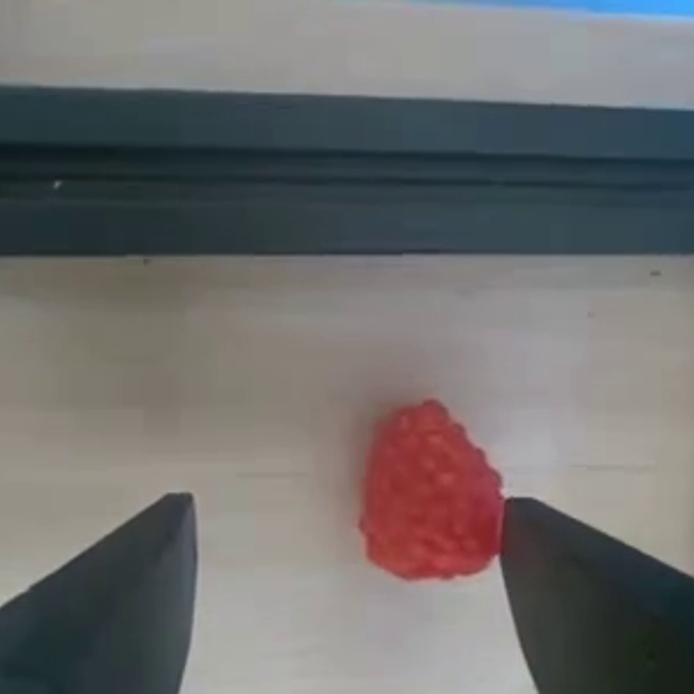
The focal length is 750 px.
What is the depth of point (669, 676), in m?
0.07
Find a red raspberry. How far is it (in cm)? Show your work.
Pixel: (433, 484)
Opposite edges: (431, 401), (431, 577)
Apparent size = 577 - 401 = 176 px
Physical size ≈ 2.8 cm
Depth = focal length × physical size / apparent size = 750 × 2.8 / 176 = 11.9 cm
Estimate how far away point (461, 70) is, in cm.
11.7
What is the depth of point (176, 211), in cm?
10.0
